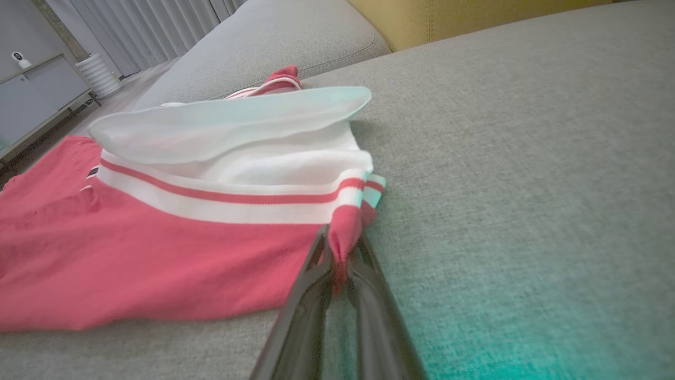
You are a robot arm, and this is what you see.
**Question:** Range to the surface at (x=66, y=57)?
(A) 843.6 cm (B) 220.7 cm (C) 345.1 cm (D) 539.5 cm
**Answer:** B

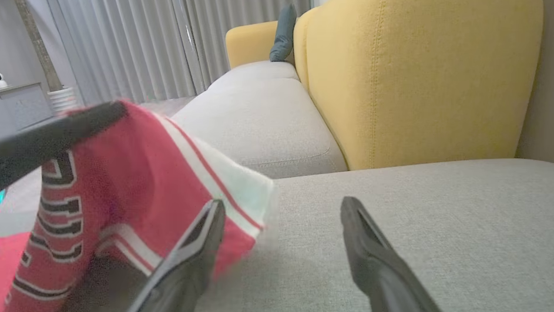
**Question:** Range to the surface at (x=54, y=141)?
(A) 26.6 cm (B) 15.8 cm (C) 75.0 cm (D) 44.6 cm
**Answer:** B

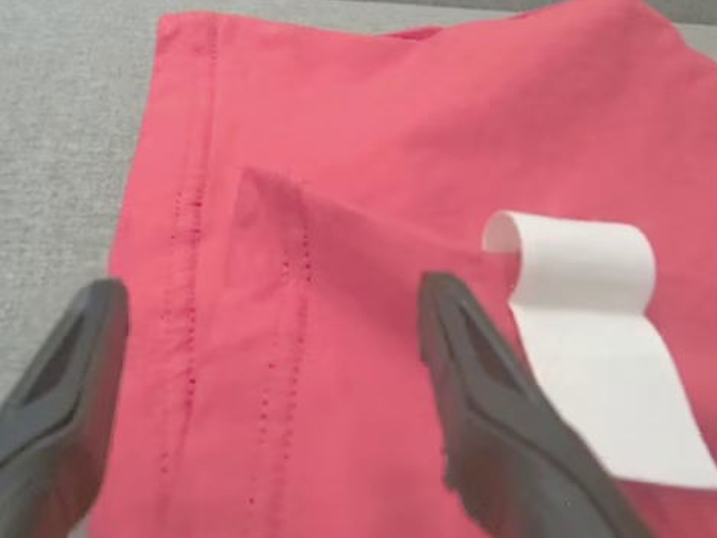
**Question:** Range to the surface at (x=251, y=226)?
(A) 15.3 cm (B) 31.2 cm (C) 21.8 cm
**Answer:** A

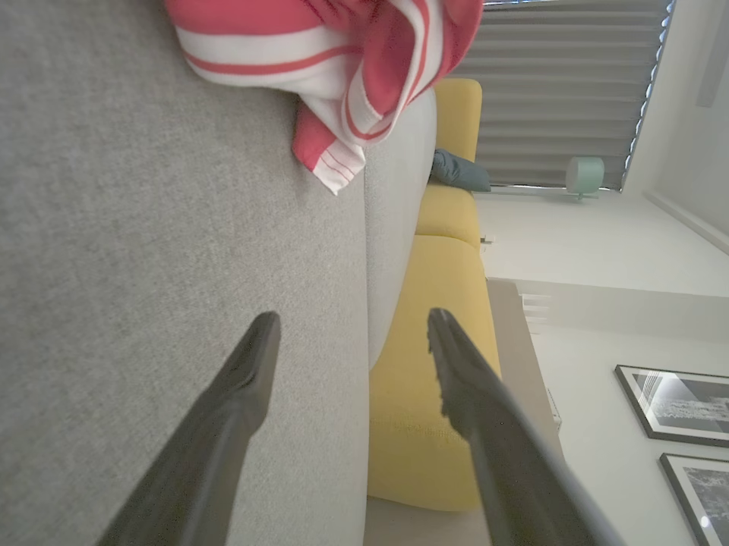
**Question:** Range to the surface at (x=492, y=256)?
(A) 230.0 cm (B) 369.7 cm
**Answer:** A

